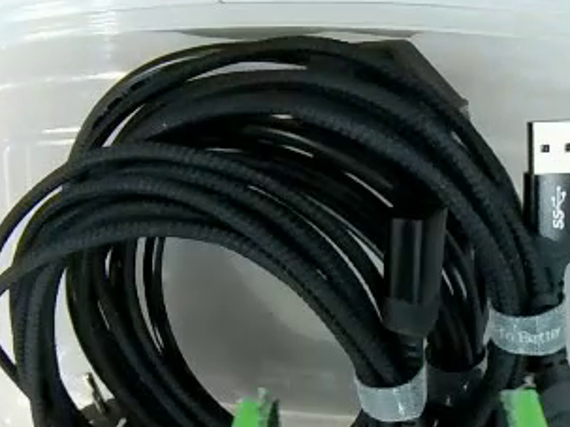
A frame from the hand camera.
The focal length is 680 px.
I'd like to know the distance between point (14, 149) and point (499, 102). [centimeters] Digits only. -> 18.5
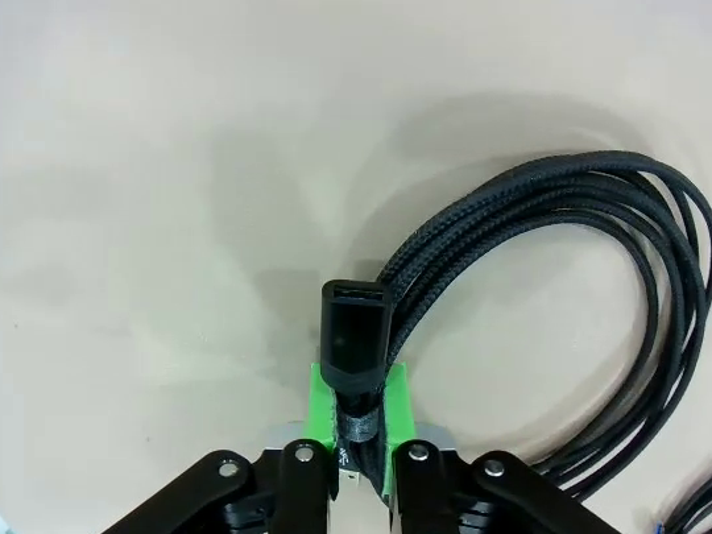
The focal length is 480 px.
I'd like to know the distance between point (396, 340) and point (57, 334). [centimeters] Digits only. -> 11.7
